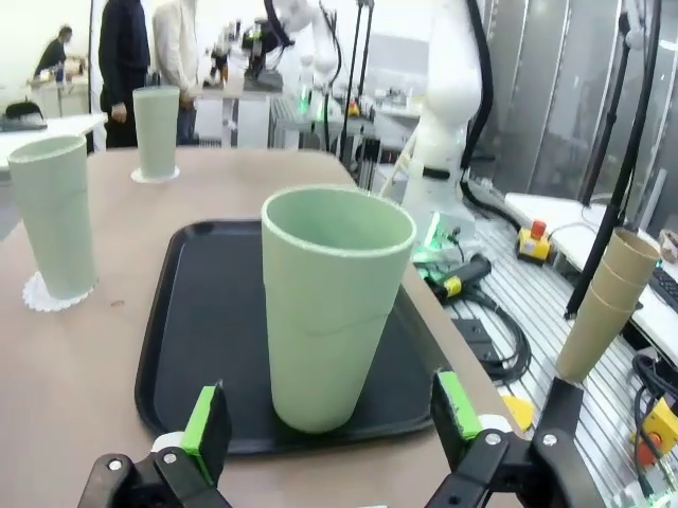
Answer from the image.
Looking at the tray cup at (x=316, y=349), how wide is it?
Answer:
7.3 cm, roughly.
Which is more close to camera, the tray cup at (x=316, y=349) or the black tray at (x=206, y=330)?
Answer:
The tray cup.
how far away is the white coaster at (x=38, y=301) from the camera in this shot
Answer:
Looks like 34.3 cm.
